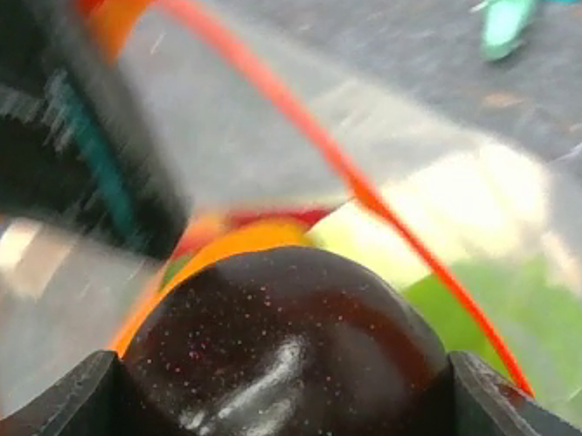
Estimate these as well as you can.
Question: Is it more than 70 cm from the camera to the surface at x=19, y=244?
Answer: no

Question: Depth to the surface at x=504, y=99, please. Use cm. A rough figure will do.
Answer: about 46 cm

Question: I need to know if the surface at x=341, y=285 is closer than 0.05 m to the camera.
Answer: no

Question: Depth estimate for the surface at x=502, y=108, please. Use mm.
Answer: about 460 mm

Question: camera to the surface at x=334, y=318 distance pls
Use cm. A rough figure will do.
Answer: about 13 cm

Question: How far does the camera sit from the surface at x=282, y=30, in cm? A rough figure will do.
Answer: about 55 cm

